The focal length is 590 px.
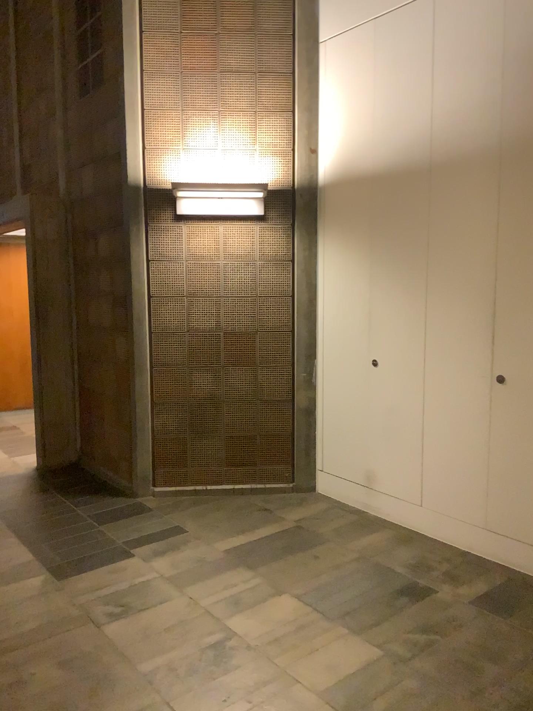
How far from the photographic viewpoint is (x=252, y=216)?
4125 mm

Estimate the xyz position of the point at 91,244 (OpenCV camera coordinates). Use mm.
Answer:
(-1364, -810, 4633)

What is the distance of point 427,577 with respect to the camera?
10.0ft

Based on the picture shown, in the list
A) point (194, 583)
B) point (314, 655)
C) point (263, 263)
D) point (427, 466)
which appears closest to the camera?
point (314, 655)

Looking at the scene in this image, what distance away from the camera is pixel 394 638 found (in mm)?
2525

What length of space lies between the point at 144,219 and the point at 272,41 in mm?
1487

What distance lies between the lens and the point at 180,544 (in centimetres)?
346

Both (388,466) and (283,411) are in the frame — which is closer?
(388,466)

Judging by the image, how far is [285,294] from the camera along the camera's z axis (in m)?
4.23

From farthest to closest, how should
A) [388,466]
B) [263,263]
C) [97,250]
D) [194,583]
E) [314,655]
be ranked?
[97,250], [263,263], [388,466], [194,583], [314,655]

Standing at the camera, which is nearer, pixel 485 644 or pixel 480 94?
pixel 485 644

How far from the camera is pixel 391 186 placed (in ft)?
12.0

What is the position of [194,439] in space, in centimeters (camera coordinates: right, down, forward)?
(-52, 66, 429)

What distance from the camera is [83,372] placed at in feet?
16.1

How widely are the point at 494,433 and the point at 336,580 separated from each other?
116cm

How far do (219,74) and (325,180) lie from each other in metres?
1.01

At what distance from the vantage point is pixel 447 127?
10.8 feet

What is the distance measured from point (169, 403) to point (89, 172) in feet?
6.22

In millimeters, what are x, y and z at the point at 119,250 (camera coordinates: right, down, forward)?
(-1078, -722, 4359)

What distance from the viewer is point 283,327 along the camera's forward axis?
4250 millimetres

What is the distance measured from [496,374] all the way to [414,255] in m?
0.88

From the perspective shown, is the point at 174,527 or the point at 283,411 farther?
the point at 283,411

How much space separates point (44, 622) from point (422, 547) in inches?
80.8
